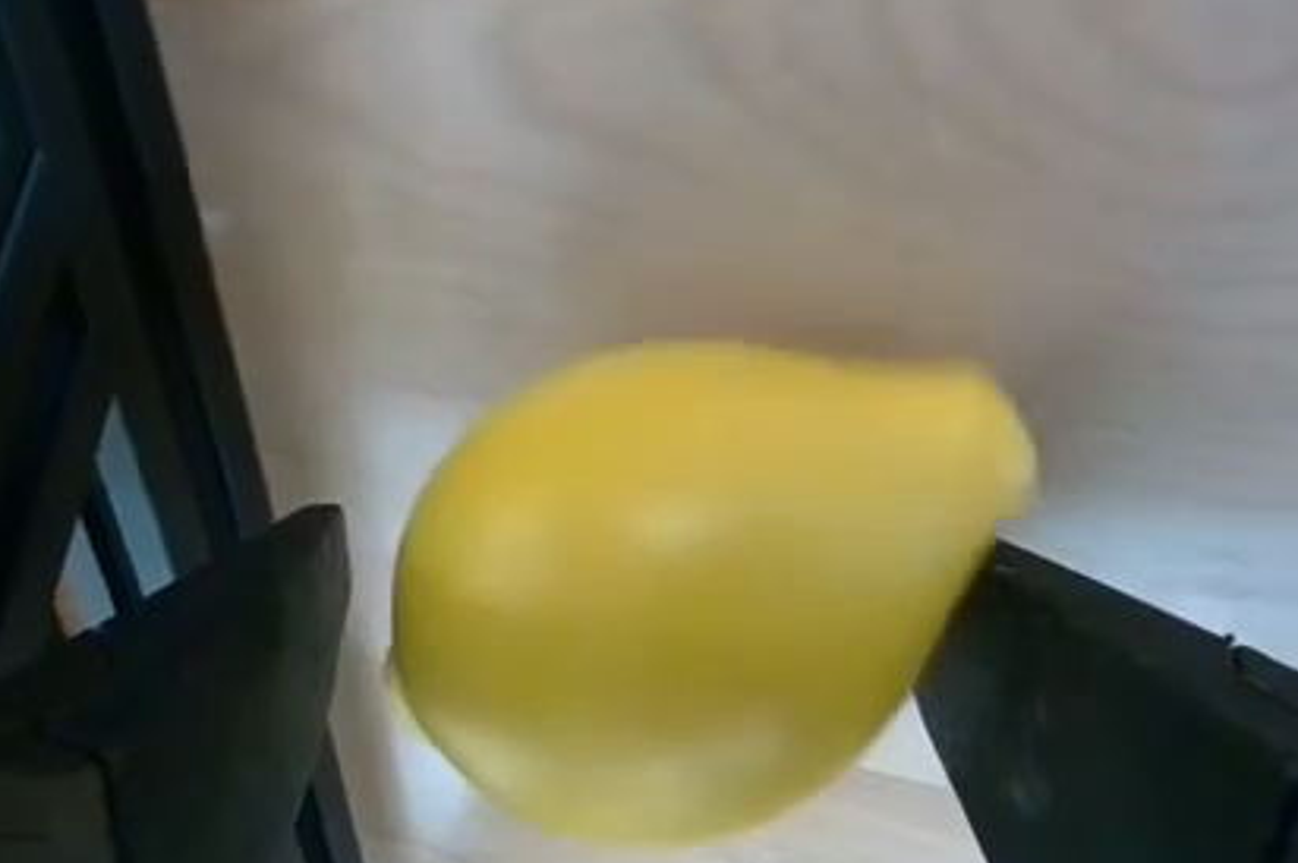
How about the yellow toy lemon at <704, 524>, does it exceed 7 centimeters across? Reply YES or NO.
NO.
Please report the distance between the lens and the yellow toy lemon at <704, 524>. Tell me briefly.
The estimated depth of the yellow toy lemon at <704, 524> from the camera is 0.086 meters.
